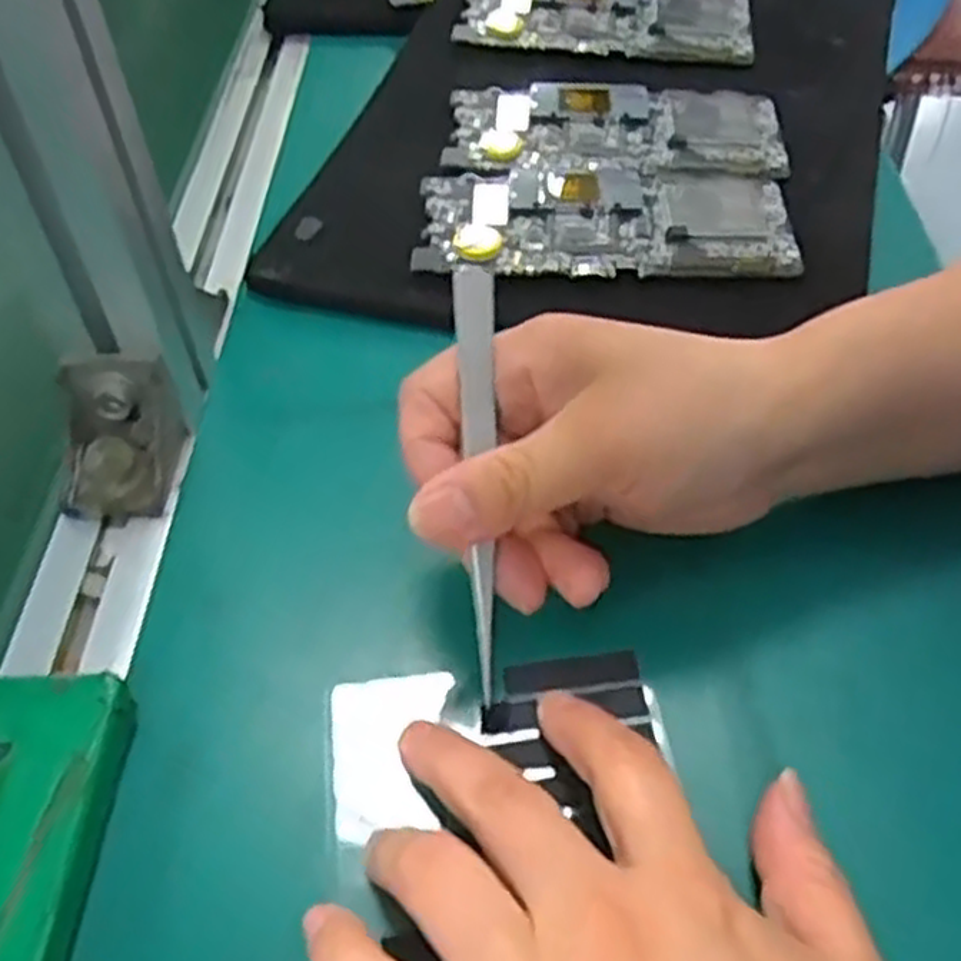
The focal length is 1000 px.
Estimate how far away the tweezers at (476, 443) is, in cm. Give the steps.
Edge pixels: (476, 266), (484, 705)
Physical size across the line of sight ≈ 12.5 cm
Size in the image = √((484 - 476)² + (705 - 266)²) = 439 px
Depth = focal length × physical size / size in the image = 1000 × 12.5 / 439 = 28.5 cm
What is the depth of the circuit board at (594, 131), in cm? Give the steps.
Edge pixels: (453, 124), (781, 135)
Physical size across the line of sight ≈ 16.2 cm
Size in the image = √((781 - 453)² + (135 - 124)²) = 328 px
Depth = focal length × physical size / size in the image = 1000 × 16.2 / 328 = 49.4 cm
